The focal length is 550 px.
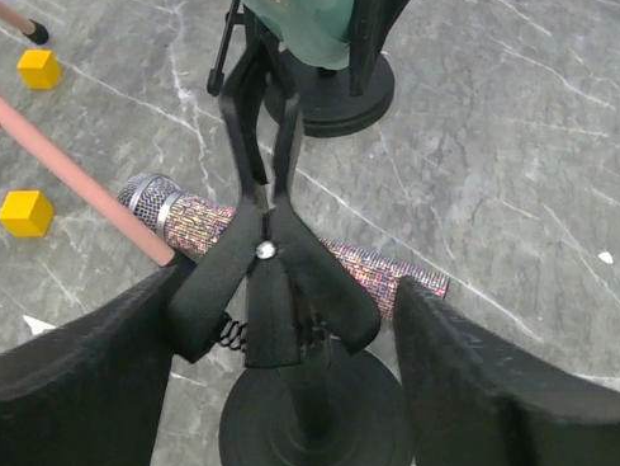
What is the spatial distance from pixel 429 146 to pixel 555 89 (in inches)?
5.11

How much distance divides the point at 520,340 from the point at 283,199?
0.866 feet

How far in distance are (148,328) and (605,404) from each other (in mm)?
90

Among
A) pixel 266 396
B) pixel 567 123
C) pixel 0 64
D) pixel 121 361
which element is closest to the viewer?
pixel 121 361

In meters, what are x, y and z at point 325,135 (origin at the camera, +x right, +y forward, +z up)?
(0.012, 0.446, 0.080)

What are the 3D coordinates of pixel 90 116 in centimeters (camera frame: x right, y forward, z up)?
(-19.5, 48.4, 10.4)

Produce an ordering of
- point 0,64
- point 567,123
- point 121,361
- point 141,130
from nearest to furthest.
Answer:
point 121,361
point 567,123
point 141,130
point 0,64

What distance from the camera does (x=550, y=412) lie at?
0.06 m

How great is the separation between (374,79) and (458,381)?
40.6 cm

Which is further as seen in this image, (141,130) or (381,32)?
(141,130)

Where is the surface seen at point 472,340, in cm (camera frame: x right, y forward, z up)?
(2.9, 9.8, -1.9)

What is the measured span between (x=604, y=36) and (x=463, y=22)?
0.13 meters

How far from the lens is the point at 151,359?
12.4 cm

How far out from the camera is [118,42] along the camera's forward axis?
0.54m

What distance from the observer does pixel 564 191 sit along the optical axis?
1.318ft

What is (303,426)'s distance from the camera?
289 millimetres

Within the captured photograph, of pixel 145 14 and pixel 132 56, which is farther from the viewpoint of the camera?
pixel 145 14

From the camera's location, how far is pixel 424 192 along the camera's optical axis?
1.345ft

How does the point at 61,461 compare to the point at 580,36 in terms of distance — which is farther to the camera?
the point at 580,36

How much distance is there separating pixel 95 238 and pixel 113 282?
0.143 ft

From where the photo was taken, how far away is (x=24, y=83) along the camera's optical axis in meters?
0.52

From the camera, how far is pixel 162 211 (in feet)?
1.19

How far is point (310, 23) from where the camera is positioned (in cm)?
16.8
